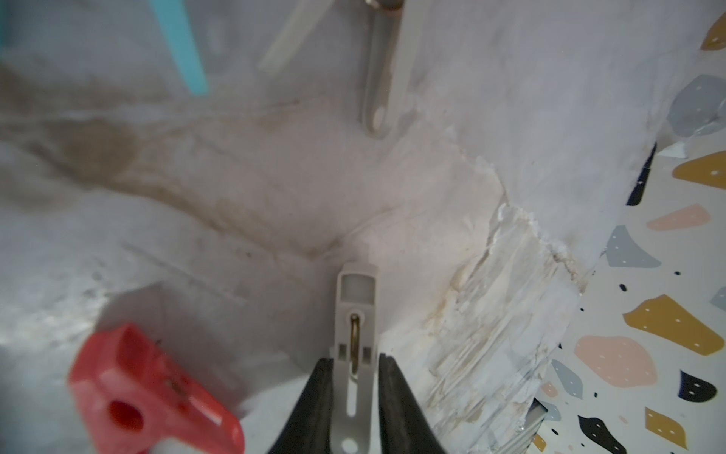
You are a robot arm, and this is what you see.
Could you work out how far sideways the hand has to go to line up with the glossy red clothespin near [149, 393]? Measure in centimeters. left 4.8
